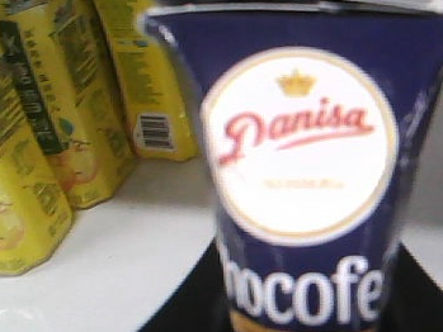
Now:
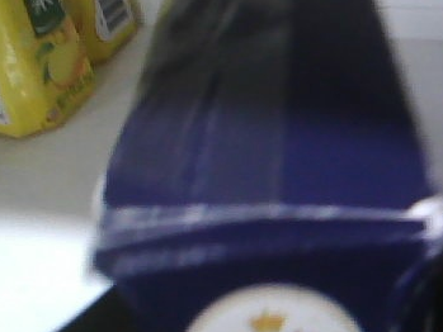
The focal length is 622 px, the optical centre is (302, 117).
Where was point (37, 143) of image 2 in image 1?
[193, 165]
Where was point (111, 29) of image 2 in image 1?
hidden
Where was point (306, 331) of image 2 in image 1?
moved
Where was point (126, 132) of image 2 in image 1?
moved
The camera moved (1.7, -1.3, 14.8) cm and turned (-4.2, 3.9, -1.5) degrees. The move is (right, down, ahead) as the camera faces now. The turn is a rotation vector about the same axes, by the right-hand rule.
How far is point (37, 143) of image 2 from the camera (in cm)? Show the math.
Same point in image 1: (193, 165)
Lens distortion: small
Without the rotation = (193, 165) rotated by (4.2, -3.9, 1.5) degrees = (148, 116)
Disparity in x = 148 - 37 = 111 px
Pixels from centre = 148 - 302 = -154 px
Depth = (focal length * move right - pixels from centre * move ahead) / disparity = (622 * 1.7 - (-154) * 14.8) / 111 = (1057.4 - (-2279.2)) / 111 = 3336.6 / 111 = 30.1 cm
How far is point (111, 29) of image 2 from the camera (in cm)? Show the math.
Same point in image 1: hidden, so can't triangulate
Depth by eye: about 36.2 cm
